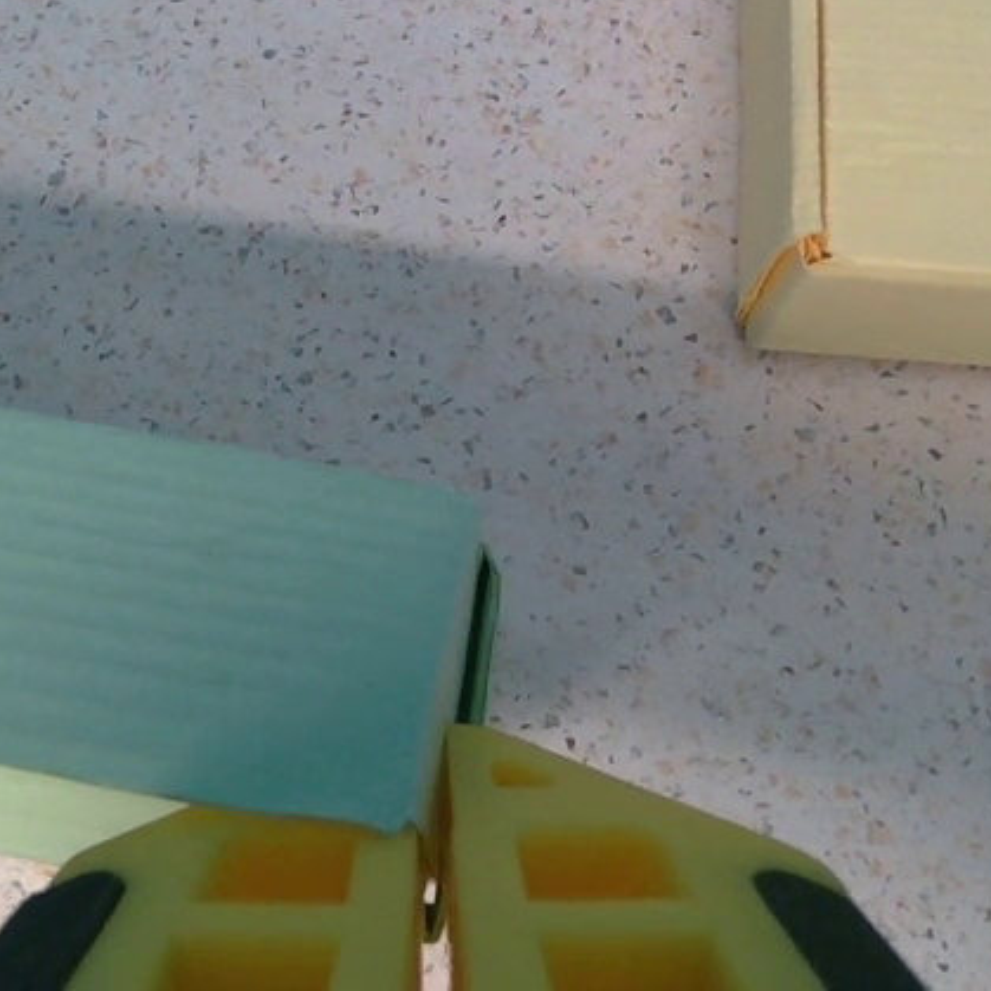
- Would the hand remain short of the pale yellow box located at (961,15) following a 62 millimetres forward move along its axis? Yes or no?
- yes
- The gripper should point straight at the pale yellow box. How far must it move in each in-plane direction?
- Move 104 millimetres to the right and 66 millimetres up to align with the pale yellow box.
